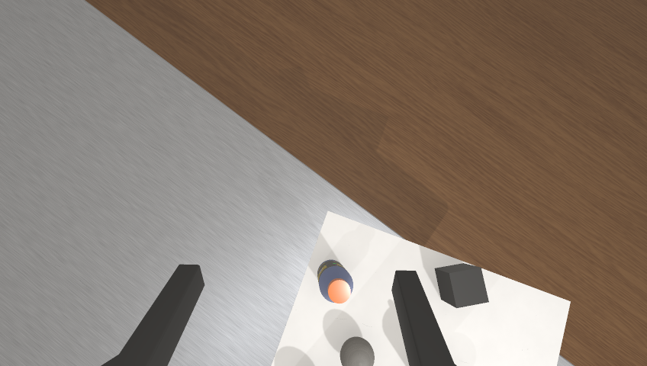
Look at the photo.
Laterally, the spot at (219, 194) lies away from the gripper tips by 18.6 centimetres to the left.
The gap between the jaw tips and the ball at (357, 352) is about 40.4 centimetres.
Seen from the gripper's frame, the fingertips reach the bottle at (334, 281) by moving 2.4 centimetres to the right, 20.5 centimetres down and 17.8 centimetres forward.
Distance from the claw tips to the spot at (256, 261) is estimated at 41.9 centimetres.
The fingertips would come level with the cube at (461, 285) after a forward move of 24.2 centimetres.
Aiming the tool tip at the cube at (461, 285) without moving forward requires 23.6 centimetres to the right and 28.4 centimetres down.
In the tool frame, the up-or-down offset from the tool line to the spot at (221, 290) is 31.8 centimetres down.
